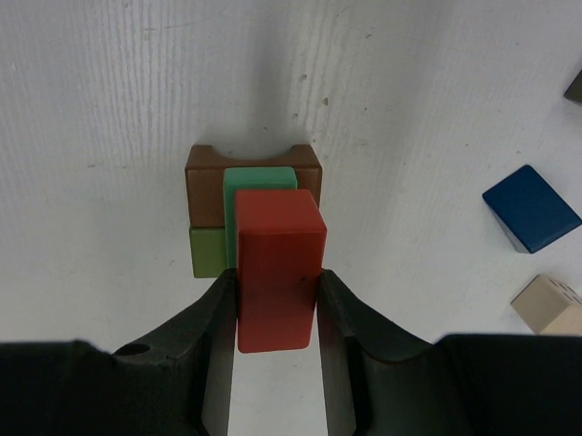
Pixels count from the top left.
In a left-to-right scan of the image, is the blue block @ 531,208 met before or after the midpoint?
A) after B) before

A

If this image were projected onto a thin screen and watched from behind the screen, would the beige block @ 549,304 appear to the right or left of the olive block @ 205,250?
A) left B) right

A

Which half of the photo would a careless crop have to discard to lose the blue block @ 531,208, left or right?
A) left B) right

B

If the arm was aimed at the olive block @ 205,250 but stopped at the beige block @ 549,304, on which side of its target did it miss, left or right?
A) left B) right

B

